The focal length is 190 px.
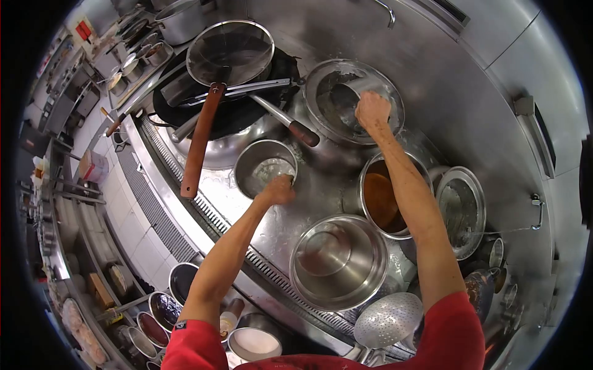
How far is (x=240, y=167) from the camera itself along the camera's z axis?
51.8 cm

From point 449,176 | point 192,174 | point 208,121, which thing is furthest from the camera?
point 449,176

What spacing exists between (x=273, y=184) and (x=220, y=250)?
0.669 ft

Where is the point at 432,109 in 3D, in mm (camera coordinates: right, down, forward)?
(495, -278, 577)

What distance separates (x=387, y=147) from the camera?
13.93 inches

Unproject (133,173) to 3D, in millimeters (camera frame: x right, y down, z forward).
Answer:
(-1512, -72, 1157)

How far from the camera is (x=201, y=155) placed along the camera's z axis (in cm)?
39.4

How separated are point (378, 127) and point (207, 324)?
18.64 inches

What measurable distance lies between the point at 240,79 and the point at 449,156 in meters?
0.82

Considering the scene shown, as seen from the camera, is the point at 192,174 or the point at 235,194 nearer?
the point at 192,174

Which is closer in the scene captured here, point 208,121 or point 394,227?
point 208,121

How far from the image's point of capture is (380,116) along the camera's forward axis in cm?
38.2

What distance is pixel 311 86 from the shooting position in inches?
20.83

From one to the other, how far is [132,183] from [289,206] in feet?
5.23

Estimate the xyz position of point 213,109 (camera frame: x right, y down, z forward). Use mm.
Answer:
(-244, -191, 435)

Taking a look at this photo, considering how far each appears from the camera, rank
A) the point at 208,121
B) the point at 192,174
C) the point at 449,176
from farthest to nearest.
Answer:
the point at 449,176 → the point at 208,121 → the point at 192,174

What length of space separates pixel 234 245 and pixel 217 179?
1.161 ft

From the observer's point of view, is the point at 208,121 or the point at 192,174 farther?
the point at 208,121

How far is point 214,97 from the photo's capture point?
44.5 centimetres

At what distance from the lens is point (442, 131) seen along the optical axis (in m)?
0.58

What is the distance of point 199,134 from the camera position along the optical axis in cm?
40.3

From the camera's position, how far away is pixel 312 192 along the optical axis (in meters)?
0.62

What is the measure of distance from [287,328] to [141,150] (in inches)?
32.47
